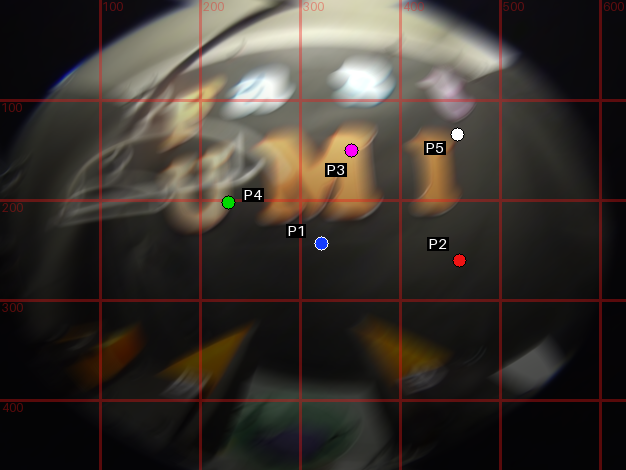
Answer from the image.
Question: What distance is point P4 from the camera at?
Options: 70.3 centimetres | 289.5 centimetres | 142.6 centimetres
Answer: 70.3 centimetres

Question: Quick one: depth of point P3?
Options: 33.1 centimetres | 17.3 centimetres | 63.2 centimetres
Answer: 63.2 centimetres

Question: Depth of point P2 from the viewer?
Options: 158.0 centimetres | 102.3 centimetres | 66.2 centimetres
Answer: 66.2 centimetres

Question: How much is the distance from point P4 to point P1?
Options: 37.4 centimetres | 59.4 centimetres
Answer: 37.4 centimetres

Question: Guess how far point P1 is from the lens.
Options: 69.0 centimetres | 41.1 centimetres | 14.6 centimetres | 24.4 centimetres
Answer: 69.0 centimetres

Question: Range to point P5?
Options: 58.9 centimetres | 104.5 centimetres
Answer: 58.9 centimetres

